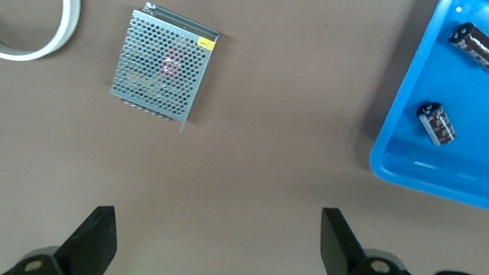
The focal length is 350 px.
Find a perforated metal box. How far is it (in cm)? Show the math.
Pixel: (166, 52)
Edges: (143, 109), (179, 15)
Span in the image = sqrt((179 - 143)**2 + (109 - 15)**2) = 101 px
Physical span ~ 12.3 cm
Depth = focal length * physical span / span in the image = 350 * 12.3 / 101 = 42.6 cm
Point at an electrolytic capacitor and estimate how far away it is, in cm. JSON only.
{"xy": [467, 39], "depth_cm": 38.1}
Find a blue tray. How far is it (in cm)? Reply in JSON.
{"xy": [477, 169], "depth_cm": 45.9}
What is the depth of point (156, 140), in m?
0.486
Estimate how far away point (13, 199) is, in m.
0.540
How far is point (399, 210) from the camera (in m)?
0.493
